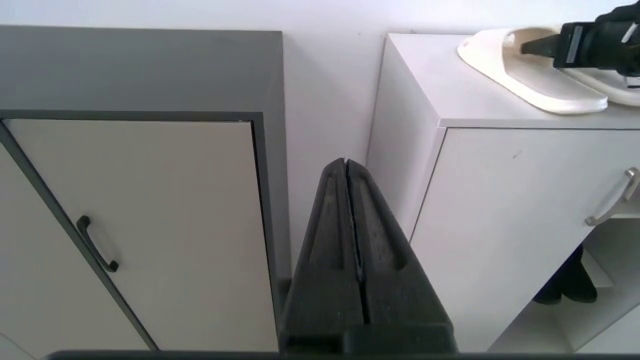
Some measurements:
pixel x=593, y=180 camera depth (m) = 0.384
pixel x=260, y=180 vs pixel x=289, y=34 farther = pixel x=289, y=34
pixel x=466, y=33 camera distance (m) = 0.542
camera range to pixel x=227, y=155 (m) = 0.342
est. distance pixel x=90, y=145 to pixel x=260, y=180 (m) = 0.175
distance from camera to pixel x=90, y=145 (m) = 0.341
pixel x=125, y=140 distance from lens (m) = 0.336
